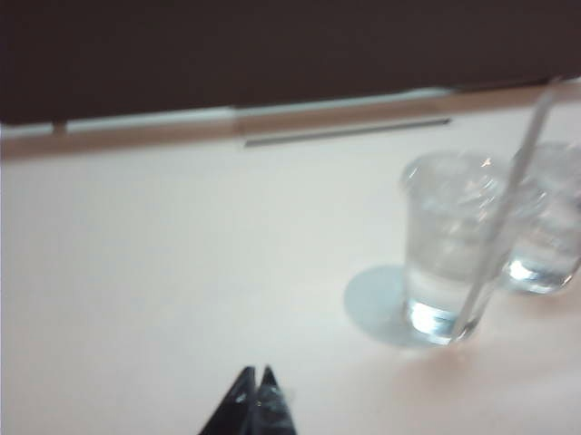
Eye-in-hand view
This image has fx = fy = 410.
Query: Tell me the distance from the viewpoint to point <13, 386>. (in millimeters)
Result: 325 millimeters
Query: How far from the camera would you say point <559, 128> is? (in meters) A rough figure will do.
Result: 0.71 meters
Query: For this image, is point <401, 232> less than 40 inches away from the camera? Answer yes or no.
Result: Yes
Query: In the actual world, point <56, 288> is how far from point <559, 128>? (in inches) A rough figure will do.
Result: 31 inches
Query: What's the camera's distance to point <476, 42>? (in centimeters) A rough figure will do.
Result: 80 centimeters
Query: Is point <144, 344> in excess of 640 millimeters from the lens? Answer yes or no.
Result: No
